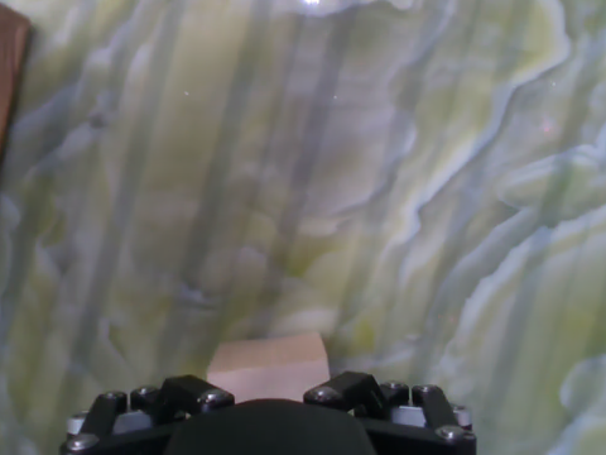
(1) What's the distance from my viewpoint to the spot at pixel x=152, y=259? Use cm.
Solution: Around 27.0 centimetres
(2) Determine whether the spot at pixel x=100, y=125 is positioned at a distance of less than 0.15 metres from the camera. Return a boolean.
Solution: False
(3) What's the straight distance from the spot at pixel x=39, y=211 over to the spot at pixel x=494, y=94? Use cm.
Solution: Around 22.3 centimetres
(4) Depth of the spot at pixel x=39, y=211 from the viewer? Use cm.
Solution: Around 26.6 centimetres
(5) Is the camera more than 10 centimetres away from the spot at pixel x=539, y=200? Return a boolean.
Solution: True
